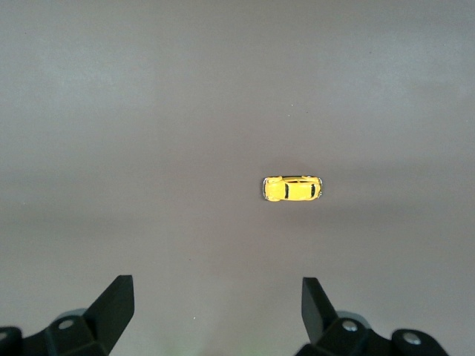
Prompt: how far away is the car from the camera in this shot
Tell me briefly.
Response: I'd say 530 mm.

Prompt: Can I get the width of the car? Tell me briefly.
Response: Close to 47 mm.

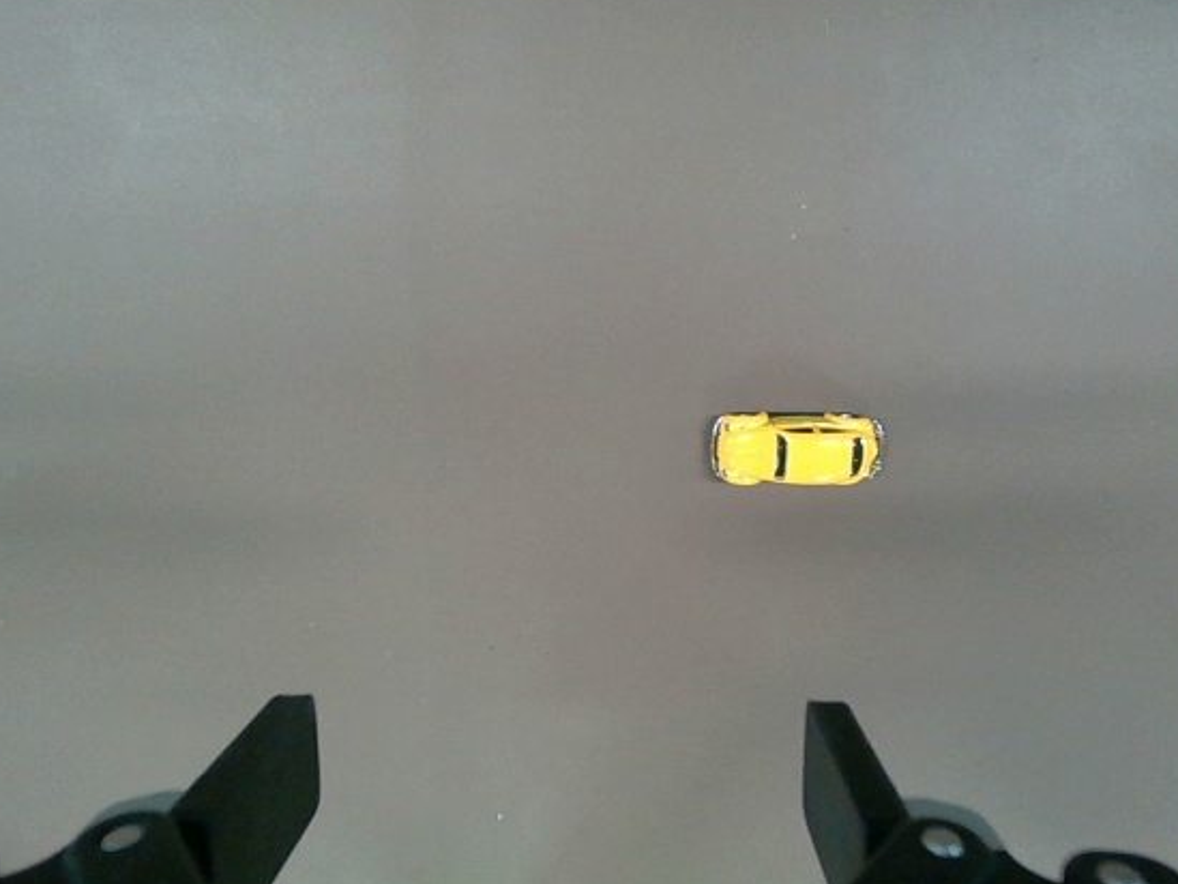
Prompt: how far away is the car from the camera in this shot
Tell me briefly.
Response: I'd say 528 mm.

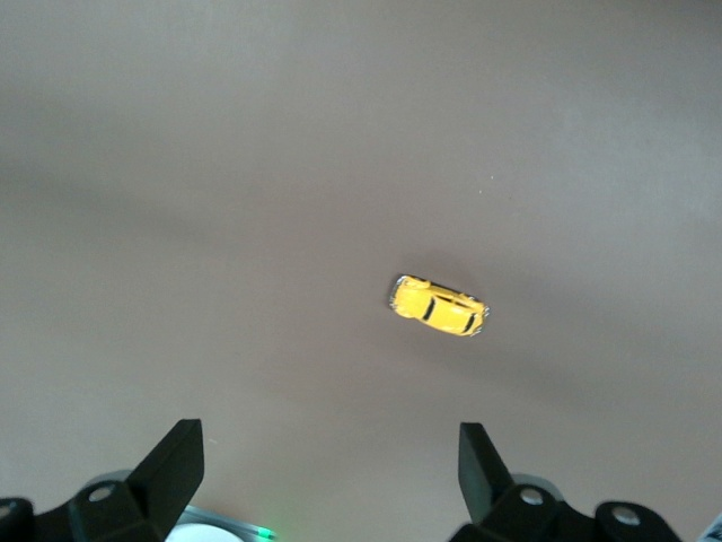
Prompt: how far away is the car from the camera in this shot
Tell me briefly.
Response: I'd say 486 mm.

